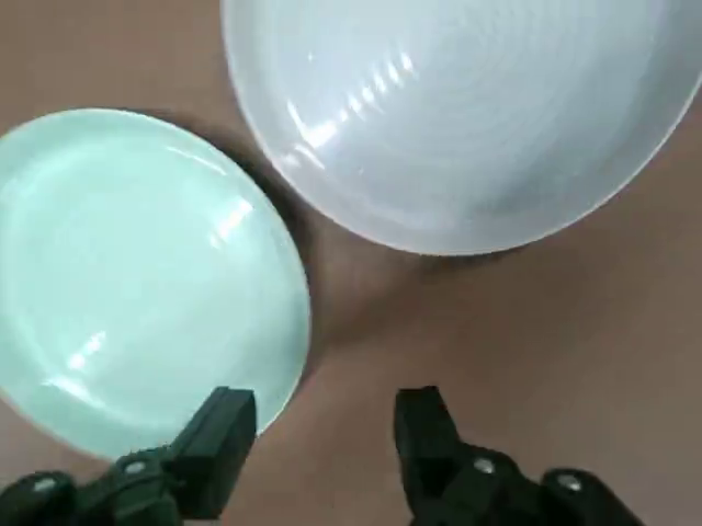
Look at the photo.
### How distant is the gray-white plate located at [460, 109] from point [454, 403]?
Approximately 5.7 inches

### Is the gray-white plate located at [460, 109] less than 4.9 inches out from the lens?
No

### closer to camera: point [470, 332] or point [307, 510]?
Point [470, 332]

### Between point [470, 332] and point [307, 510], what's the distance?
Approximately 5.7 inches

### Please tell me the depth of point [313, 136] as seen from the camera.
Approximately 7.5 inches

### So how far is point [313, 136] from point [226, 221]?
Approximately 2.4 inches

### How far does point [22, 88] lie from the point of view of this shot?
Approximately 7.9 inches

